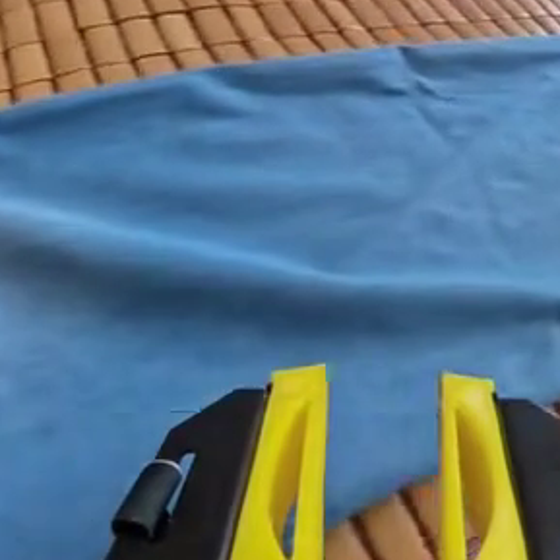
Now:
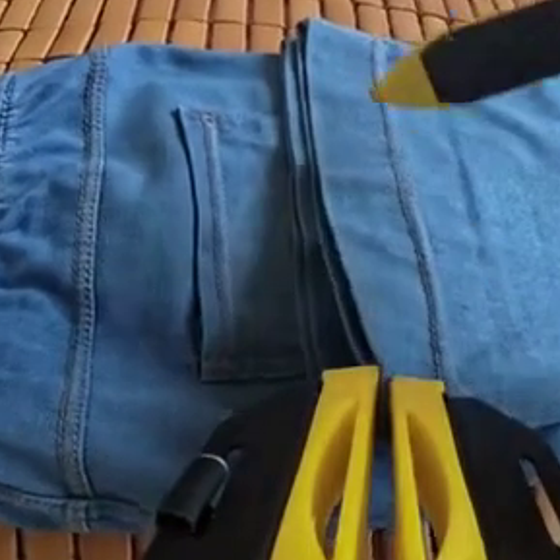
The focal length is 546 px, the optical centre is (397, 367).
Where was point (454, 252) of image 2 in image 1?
moved
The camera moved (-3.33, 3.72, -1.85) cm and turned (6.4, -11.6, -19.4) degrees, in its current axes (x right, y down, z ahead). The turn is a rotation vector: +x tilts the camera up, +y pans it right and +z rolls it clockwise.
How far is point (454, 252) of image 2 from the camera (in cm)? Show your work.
In image 1: it moved, so can't triangulate
Estimated depth ≈ 26.7 cm
